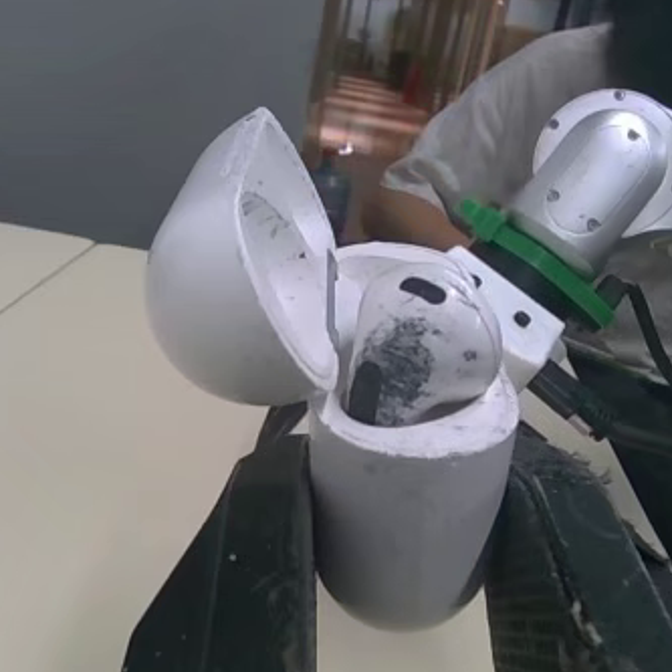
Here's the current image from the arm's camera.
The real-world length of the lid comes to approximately 29 millimetres.
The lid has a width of 18 millimetres.
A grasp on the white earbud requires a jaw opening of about 13 millimetres.
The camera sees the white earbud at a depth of 73 millimetres.
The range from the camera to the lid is 69 millimetres.
